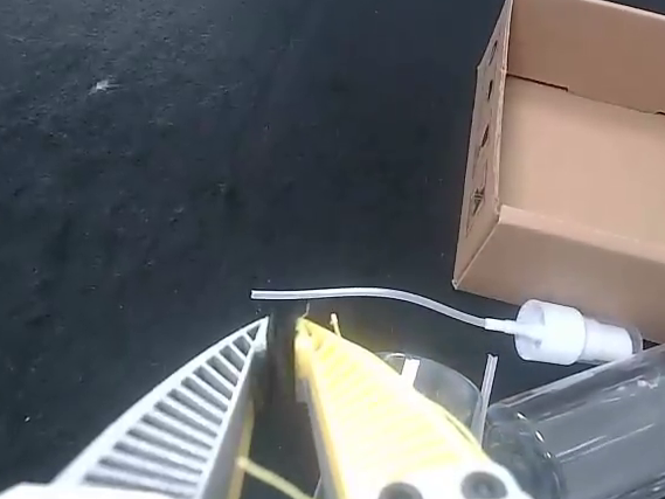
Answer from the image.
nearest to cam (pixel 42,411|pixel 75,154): Pixel 42,411
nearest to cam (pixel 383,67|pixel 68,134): Pixel 68,134
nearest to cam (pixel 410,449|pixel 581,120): Pixel 410,449
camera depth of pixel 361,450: 89 millimetres
